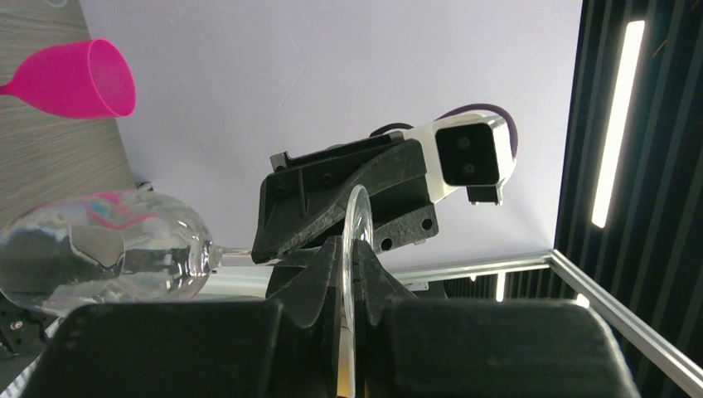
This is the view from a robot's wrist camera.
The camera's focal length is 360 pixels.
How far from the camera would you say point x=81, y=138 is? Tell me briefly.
Along the camera's viewing axis, point x=81, y=138 is 56.9 centimetres out.
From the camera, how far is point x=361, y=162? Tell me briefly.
The range from the camera to point x=361, y=162 is 22.2 centimetres.
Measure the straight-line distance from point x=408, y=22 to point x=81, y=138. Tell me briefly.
Going straight from point x=408, y=22 to point x=81, y=138 covers 60.3 centimetres.
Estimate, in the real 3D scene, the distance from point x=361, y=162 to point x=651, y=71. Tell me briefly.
distance from point x=361, y=162 to point x=651, y=71 is roughly 217.9 centimetres
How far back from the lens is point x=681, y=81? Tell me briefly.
In this image, the depth of point x=681, y=81 is roughly 159.4 centimetres.
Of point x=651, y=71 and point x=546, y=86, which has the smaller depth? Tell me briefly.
Between point x=546, y=86 and point x=651, y=71, the nearer to the camera turns out to be point x=546, y=86.
